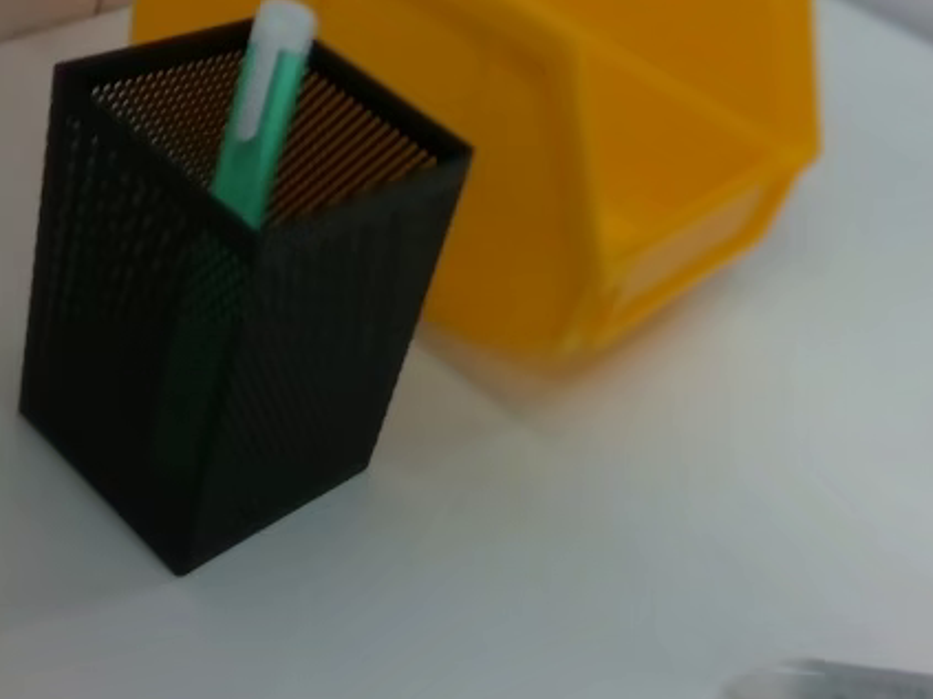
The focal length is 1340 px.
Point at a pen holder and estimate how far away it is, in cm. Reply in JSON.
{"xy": [215, 358], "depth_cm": 29.2}
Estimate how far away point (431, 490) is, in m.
0.38
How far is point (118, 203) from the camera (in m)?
0.29
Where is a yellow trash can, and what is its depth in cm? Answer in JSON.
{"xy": [598, 23], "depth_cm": 48.2}
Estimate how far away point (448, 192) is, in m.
0.31
